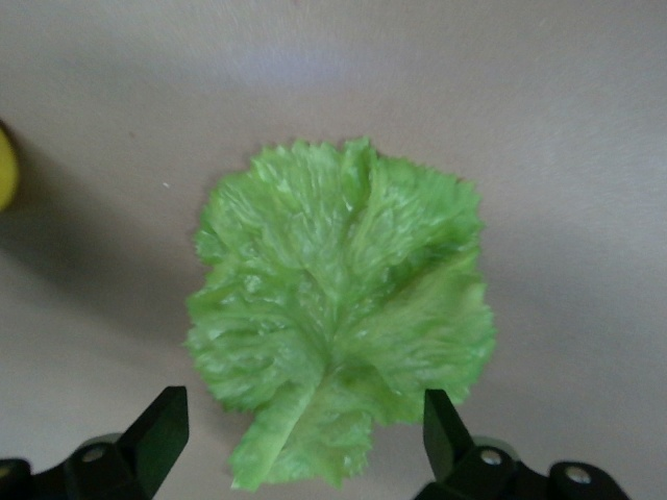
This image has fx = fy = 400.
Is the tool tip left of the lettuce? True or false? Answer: True.
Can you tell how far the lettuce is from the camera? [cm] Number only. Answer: 15.5
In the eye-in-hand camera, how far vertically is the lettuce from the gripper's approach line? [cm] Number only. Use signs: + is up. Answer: 3.9
